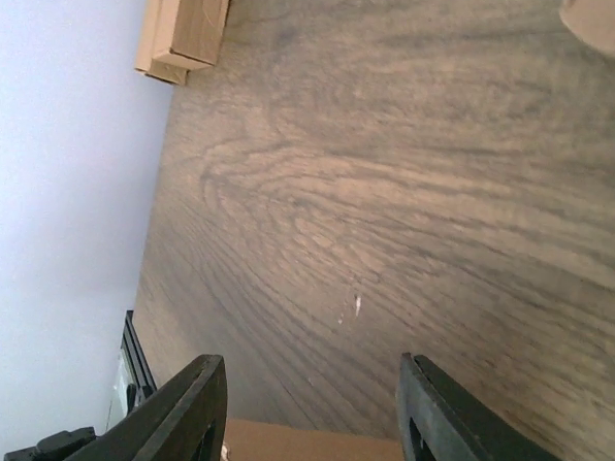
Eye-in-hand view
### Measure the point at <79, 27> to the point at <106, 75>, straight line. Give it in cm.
They're about 7.0 cm apart.

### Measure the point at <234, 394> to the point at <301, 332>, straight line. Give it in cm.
They're about 11.5 cm apart.

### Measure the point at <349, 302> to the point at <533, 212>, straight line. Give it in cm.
They're about 11.0 cm apart.

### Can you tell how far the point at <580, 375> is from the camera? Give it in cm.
Around 13.0 cm.

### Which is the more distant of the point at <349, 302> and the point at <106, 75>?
The farther one is the point at <106, 75>.

